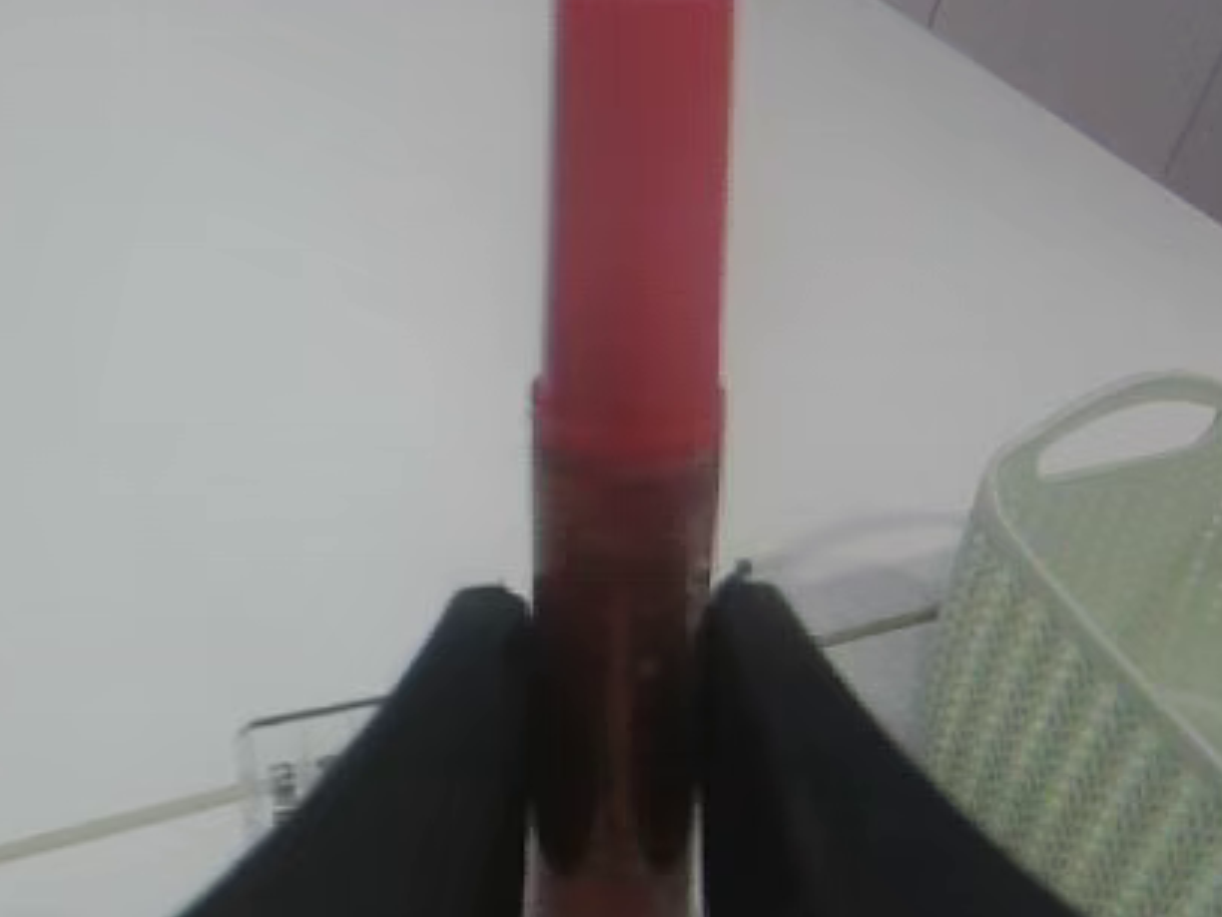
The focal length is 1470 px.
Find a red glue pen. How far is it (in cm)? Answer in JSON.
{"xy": [639, 151], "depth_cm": 9.3}
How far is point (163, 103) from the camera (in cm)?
58.3
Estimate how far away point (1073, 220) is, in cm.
70.2
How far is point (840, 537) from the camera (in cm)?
45.0
